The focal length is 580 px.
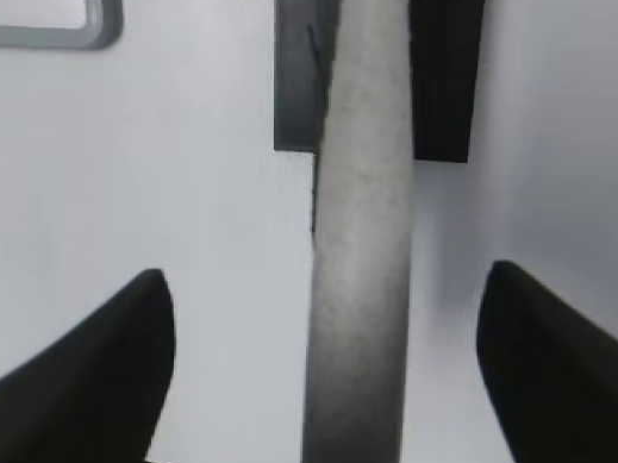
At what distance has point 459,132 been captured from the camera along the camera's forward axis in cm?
22.6

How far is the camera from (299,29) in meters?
0.219

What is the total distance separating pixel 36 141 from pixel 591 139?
0.229 meters

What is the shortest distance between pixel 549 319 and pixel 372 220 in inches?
1.28

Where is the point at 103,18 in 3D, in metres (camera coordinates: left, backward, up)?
(0.080, -0.227, 0.083)

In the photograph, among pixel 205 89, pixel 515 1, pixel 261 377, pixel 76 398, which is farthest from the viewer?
pixel 261 377

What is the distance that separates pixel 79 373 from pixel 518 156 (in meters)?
0.195

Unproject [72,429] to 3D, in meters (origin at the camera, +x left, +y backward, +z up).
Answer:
(0.031, -0.080, -0.026)

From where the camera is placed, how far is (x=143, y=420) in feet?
0.355

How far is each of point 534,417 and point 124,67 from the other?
0.670 ft

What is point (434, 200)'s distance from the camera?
24.2 centimetres

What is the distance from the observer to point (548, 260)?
0.804 ft

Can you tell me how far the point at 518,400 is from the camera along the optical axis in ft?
0.341

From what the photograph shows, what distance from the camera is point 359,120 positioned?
0.313 feet

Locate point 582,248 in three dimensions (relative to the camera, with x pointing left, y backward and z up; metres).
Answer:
(-0.114, -0.242, -0.007)

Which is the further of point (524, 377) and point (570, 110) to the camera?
point (570, 110)

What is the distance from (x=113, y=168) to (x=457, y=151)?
0.476 feet

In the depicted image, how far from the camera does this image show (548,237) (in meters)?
0.242

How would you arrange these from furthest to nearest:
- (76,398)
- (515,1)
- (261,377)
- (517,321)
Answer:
(261,377), (515,1), (517,321), (76,398)

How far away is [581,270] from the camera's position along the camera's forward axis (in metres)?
0.245

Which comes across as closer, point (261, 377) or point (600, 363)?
point (600, 363)

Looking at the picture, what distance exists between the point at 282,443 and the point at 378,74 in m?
0.236

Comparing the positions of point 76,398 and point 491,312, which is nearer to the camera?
point 76,398
